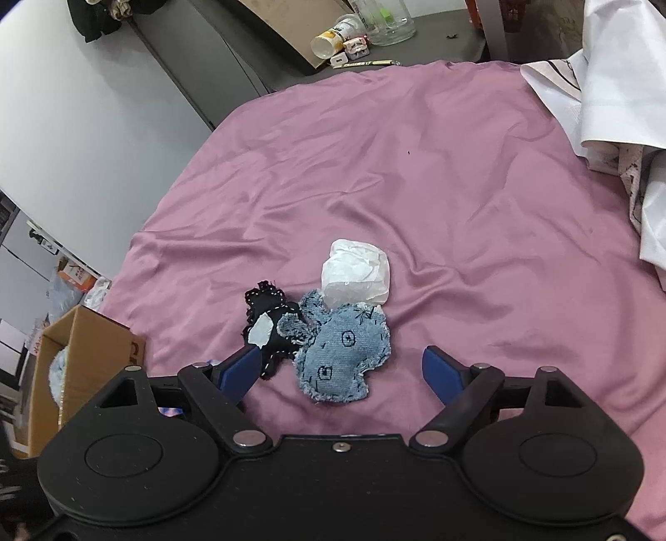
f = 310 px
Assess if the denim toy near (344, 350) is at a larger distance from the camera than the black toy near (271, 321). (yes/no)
no

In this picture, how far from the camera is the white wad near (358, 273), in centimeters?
I'd say 19.4 cm.

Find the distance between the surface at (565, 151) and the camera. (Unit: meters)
Close to 0.192 m.

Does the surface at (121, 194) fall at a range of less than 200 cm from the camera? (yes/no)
yes

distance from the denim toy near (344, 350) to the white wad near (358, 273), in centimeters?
They're about 5.0 cm apart.

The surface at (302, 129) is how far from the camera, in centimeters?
37.3 cm.

